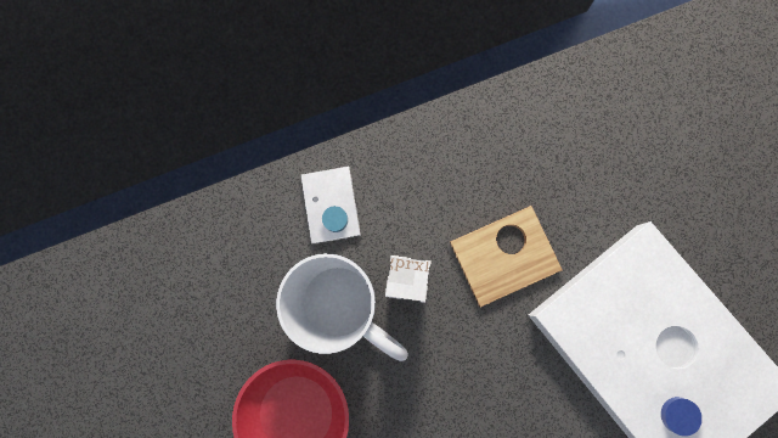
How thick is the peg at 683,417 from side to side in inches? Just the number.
1.2

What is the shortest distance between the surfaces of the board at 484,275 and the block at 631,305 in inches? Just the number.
0.5

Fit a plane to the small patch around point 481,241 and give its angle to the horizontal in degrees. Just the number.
0

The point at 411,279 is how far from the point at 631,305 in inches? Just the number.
7.9

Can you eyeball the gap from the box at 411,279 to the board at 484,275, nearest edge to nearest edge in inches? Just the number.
1.1

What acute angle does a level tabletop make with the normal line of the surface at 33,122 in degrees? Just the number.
0

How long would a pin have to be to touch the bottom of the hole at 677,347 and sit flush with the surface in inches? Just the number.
0.4

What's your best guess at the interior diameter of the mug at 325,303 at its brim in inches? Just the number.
2.8

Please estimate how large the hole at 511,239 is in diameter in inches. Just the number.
1.1

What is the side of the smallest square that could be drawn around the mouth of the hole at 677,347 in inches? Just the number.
1.4

